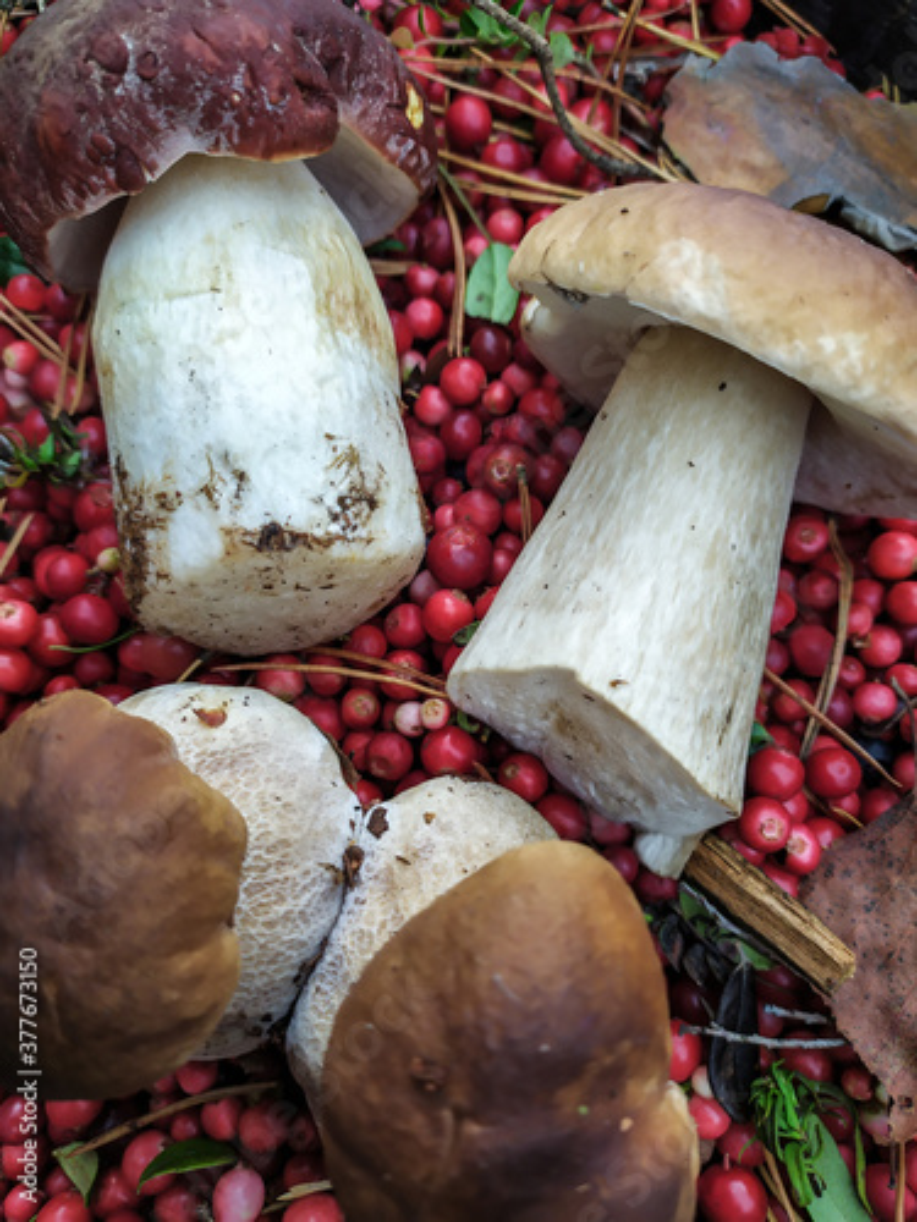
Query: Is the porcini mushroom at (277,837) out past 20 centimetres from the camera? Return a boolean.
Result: False
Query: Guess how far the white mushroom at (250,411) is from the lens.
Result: 17.9 centimetres.
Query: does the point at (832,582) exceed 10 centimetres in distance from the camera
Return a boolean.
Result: True
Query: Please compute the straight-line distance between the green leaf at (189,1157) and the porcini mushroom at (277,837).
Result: 5.5 centimetres.
